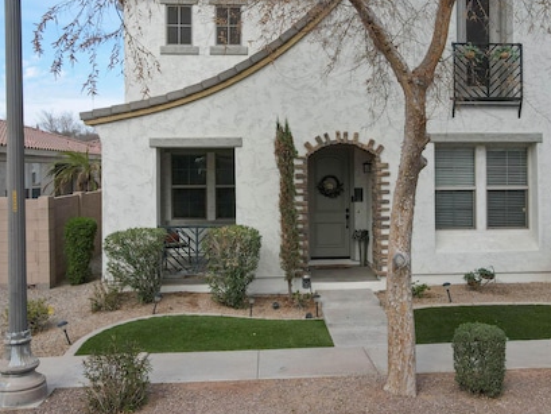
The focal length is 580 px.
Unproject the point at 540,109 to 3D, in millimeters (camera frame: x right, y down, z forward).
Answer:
(4997, -1823, 10615)

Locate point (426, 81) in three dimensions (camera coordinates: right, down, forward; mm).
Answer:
(1557, -1293, 5876)

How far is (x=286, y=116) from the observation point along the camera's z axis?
10386mm

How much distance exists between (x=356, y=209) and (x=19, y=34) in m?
7.48

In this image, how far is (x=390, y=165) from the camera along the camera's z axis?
34.4ft

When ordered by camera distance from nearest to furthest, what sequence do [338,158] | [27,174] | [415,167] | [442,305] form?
[415,167] → [442,305] → [338,158] → [27,174]

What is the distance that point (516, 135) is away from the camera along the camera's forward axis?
1063cm

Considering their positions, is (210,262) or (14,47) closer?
(14,47)

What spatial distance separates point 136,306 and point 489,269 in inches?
248

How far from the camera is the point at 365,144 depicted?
34.3 ft

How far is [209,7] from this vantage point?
522 inches

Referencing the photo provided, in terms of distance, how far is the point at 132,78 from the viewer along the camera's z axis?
13607 mm

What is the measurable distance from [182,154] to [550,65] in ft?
24.6

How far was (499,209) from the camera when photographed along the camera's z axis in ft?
36.1

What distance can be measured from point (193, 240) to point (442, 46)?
6.86 meters

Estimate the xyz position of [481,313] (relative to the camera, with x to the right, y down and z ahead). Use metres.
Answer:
(3.22, 1.66, 9.04)

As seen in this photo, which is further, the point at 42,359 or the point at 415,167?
the point at 42,359

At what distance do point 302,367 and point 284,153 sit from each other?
12.9 ft

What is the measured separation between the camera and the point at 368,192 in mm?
11694

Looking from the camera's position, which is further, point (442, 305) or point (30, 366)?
point (442, 305)

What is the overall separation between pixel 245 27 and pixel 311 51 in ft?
12.0

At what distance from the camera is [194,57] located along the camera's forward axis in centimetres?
1359

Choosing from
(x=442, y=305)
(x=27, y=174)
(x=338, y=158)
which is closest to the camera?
(x=442, y=305)
